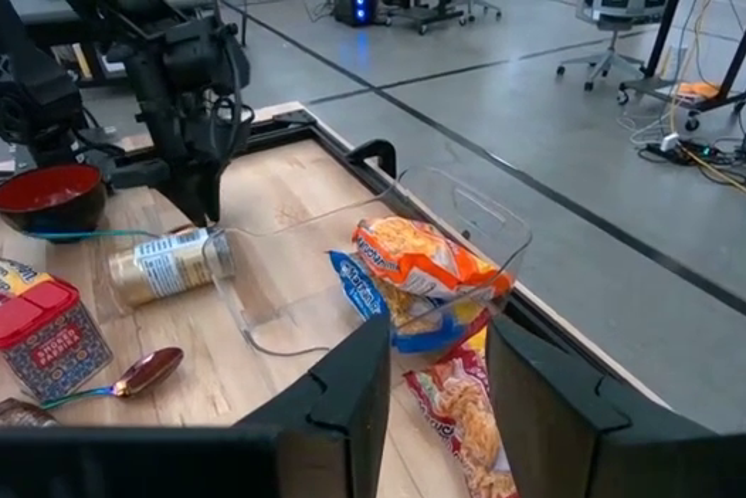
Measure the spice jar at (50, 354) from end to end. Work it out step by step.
True span ≈ 8.9 cm
Edges: (16, 298), (71, 390)
Span in pixels = sqrt((71 - 16)^2 + (390 - 298)^2) = 107 px
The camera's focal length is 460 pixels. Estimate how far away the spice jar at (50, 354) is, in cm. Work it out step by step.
Depth = focal length * true span / span in pixels = 460 * 8.9 / 107 = 38.3 cm
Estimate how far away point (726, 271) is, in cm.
183.2
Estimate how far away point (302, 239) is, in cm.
57.3
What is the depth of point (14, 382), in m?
0.406
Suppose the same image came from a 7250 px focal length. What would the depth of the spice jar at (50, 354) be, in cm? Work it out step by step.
Depth = focal length * true span / span in pixels = 7250 * 8.9 / 107 = 603.0 cm
